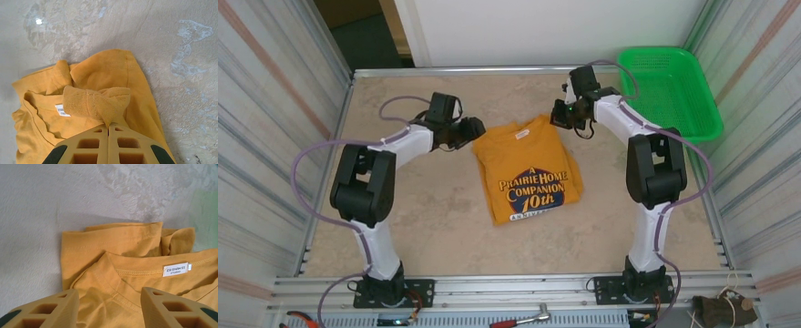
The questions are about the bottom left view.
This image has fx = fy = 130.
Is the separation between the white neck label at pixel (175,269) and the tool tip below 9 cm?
No.
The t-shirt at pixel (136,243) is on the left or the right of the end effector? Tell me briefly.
right
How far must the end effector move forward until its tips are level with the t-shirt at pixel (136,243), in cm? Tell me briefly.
Still 9.1 cm.
